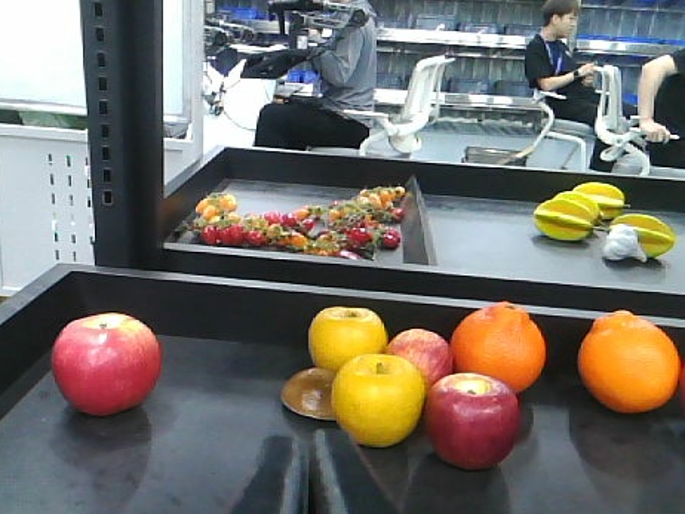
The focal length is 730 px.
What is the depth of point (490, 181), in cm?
152.8
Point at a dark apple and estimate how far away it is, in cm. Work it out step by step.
Pixel: (470, 412)
Edge pixels: (424, 421), (519, 421)
Apparent size = 519 - 424 = 95 px
True size ≈ 7.7 cm
Distance = focal length · true size / apparent size = 730 · 7.7 / 95 = 59.2 cm
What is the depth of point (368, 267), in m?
0.886
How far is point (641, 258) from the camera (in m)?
1.178
